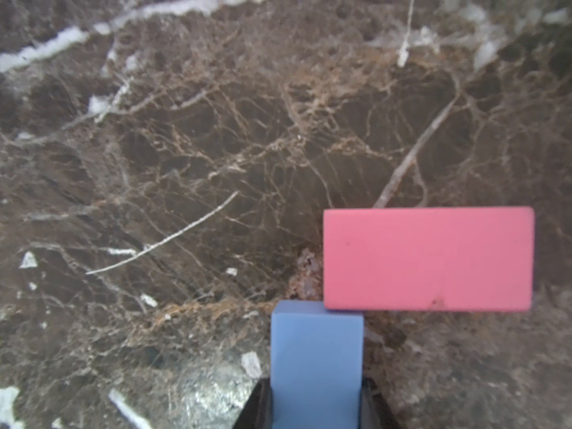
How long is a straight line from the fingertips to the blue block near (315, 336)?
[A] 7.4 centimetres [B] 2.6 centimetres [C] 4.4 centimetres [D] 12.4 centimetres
B
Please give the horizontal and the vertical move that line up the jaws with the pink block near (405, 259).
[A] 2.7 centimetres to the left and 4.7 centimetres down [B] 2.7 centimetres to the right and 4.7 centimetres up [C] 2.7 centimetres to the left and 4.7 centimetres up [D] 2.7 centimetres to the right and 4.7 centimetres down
B
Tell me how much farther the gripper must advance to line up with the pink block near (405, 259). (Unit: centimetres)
0.7 centimetres
